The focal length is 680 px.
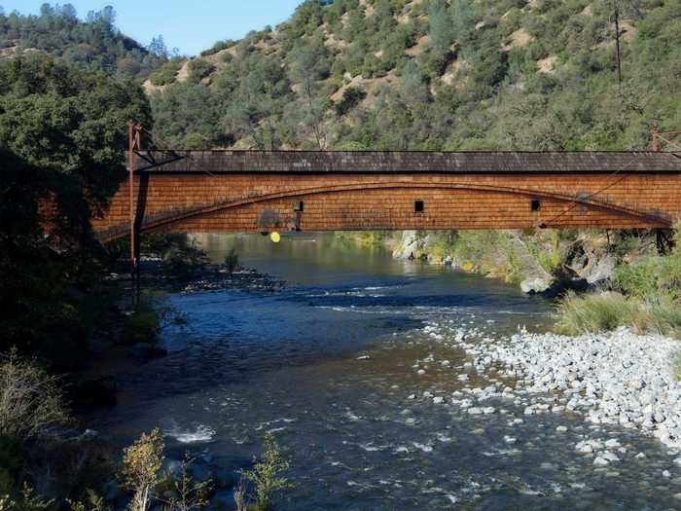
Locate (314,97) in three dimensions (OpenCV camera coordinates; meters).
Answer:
(-2.95, -18.06, 77.38)

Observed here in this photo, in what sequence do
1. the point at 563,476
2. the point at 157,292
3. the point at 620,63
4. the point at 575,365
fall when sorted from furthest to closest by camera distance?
the point at 620,63
the point at 157,292
the point at 575,365
the point at 563,476

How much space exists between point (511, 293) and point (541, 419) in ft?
50.2

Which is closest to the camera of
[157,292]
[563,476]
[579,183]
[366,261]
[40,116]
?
[563,476]

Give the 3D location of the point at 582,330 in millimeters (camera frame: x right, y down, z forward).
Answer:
(6506, 2016, 18172)

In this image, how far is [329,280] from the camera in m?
31.2

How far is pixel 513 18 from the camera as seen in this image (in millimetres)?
70875

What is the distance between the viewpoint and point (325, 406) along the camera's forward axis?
13.3 m

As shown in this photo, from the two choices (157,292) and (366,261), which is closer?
(157,292)

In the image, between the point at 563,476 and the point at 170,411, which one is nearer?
the point at 563,476

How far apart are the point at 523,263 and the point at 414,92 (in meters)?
39.4

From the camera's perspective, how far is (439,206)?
21.7 meters

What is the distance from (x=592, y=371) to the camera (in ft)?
46.6

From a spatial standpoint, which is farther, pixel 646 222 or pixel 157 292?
pixel 157 292

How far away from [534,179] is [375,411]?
1191cm

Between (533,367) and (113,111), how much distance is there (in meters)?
22.3

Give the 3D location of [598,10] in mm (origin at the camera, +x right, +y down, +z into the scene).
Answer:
(22774, -21616, 59531)

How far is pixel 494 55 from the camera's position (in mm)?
64500

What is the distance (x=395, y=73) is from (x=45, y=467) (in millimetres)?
71037

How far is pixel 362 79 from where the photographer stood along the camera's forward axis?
7725 cm

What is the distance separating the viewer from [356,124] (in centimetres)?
6812

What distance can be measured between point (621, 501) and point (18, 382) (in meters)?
8.82

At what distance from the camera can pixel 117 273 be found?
1212 inches
